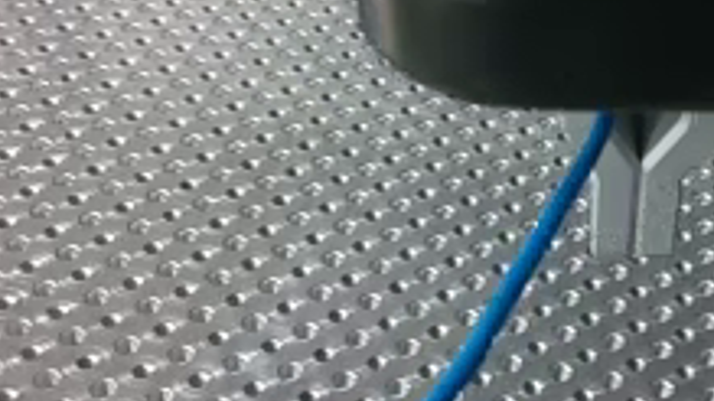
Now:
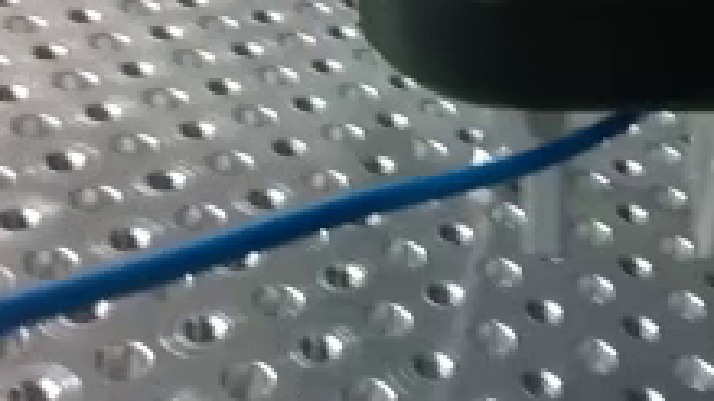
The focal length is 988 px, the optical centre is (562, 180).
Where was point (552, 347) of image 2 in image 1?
out of view
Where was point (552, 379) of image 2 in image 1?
out of view
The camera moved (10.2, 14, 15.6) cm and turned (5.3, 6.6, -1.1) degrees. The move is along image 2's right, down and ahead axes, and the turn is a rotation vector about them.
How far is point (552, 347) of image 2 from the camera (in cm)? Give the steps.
Match in image 1: out of view, so can't triangulate
Depth ≈ 18.9 cm
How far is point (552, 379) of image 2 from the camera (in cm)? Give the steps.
Match in image 1: out of view, so can't triangulate
Depth ≈ 18.2 cm
